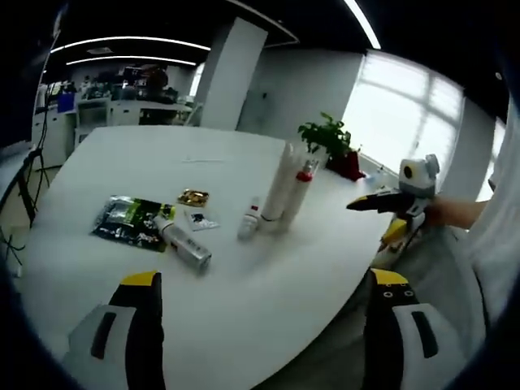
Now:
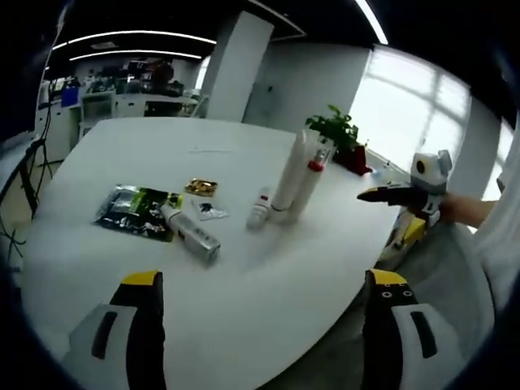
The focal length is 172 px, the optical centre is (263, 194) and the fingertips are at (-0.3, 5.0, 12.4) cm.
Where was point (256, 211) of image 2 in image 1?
[246, 221]
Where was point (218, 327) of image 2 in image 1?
[212, 332]
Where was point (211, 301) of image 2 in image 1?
[204, 309]
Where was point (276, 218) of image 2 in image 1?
[267, 227]
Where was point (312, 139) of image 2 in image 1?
[299, 151]
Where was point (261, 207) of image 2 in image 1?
[251, 217]
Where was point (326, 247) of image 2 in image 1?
[317, 254]
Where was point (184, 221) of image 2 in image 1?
[176, 232]
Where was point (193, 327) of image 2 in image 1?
[188, 333]
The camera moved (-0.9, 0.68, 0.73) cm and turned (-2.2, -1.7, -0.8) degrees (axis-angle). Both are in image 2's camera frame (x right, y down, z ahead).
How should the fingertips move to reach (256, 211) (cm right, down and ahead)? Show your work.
Same point in image 1: (246, 221)
Lens distortion: small
Corrected for the turn = (246, 221) rotated by (2.2, 1.7, 0.8) degrees = (251, 214)
Disparity in x = 251 - 256 = -5 px, too small to triangulate
Depth ≈ 31.2 cm
Right of the camera = (x - centre x) · depth / focal length = (256 - 263) · 31.2 / 172 = -1.3 cm
Down from the camera = (y - centre y) · depth / focal length = (211 - 194) · 31.2 / 172 = 3.1 cm
From the fingertips = (right, down, depth) - fingertips = (-1.3, 3.1, 31.2) - (-0.3, 5.0, 12.4) = (-1.0, -1.9, 18.8) cm
Would closing now pinch that exact spot? no
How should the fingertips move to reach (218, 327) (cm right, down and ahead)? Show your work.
Same point in image 1: (212, 332)
Lens distortion: too large to triangulate
Depth ≈ 14.5 cm
Right of the camera ≈ -4.9 cm
Down from the camera ≈ 14.7 cm
From the fingertips = (right, down, depth) - fingertips = (-4.9, 14.7, 14.5) - (-0.3, 5.0, 12.4) = (-4.6, 9.7, 2.1) cm
Would closing now pinch that exact spot? no
